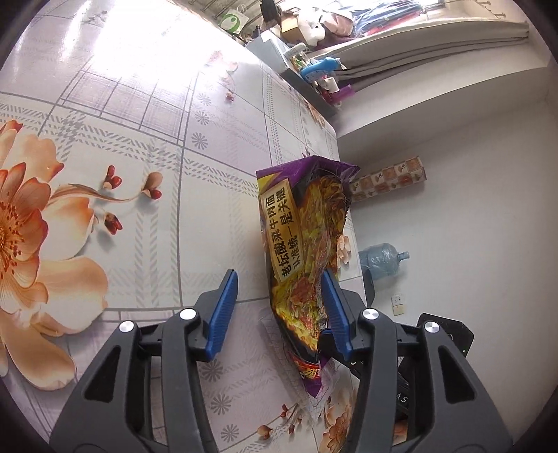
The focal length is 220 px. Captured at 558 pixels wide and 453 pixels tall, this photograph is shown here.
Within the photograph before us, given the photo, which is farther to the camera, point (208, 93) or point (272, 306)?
point (208, 93)

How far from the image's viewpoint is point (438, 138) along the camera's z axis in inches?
53.22

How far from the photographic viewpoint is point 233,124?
188 millimetres

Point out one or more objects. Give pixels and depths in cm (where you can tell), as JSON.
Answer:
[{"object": "flower-print cloth", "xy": [139, 156], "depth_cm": 10.5}, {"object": "cluttered shelf", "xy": [314, 69], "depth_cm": 78.6}, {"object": "water jug", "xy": [382, 259]}]

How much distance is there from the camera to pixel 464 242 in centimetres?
121.2

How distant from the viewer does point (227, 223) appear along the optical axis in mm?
149

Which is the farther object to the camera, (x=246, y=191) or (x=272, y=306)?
(x=246, y=191)

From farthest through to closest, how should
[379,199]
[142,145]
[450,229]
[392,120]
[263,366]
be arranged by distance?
1. [379,199]
2. [450,229]
3. [392,120]
4. [263,366]
5. [142,145]

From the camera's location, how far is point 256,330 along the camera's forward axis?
0.137m

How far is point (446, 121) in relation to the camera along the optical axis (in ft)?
3.661

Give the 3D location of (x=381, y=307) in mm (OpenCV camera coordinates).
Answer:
(848, 726, 1580)

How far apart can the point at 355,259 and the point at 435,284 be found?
5.072 ft

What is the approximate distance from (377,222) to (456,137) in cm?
106.9

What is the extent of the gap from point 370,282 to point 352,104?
1.211 m

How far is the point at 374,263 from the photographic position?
1433 mm

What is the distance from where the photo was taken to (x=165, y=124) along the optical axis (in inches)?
4.96

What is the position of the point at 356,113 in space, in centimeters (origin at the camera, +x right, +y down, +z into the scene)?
(49.3, -70.5, 120.8)

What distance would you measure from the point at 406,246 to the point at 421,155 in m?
0.772
